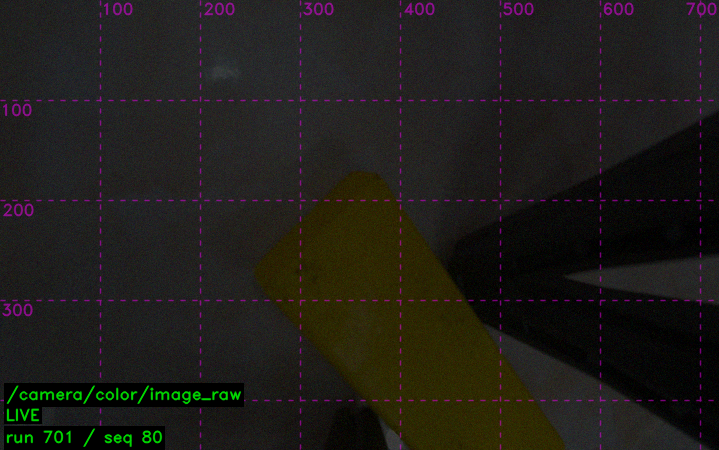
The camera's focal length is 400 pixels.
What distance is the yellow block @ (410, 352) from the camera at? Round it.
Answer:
Approximately 0.08 meters.
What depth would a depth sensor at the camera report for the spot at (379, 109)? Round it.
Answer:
Approximately 0.09 meters.
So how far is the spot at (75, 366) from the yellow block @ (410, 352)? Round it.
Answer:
Approximately 0.06 meters.
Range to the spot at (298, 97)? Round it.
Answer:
Approximately 0.08 meters.
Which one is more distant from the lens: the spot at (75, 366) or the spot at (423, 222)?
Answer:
The spot at (423, 222).
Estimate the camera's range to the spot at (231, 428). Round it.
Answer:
Approximately 0.09 meters.
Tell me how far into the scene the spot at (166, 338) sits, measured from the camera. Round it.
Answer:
Approximately 0.08 meters.
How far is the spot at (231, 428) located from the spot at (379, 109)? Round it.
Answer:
Approximately 0.07 meters.
